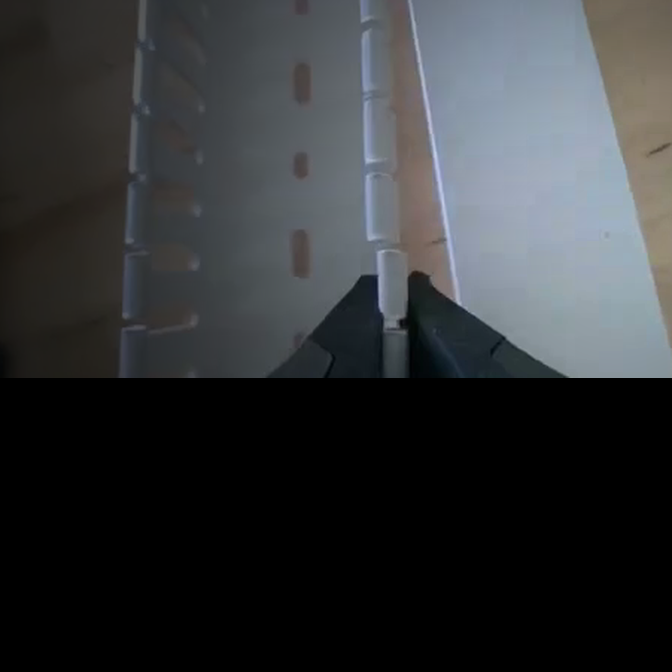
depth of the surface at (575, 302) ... 5.1 inches
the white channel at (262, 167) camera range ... 5.7 inches
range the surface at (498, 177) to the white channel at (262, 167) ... 2.7 inches
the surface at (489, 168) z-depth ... 5.7 inches
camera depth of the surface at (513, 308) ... 5.2 inches
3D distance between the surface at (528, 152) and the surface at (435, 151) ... 1.1 inches
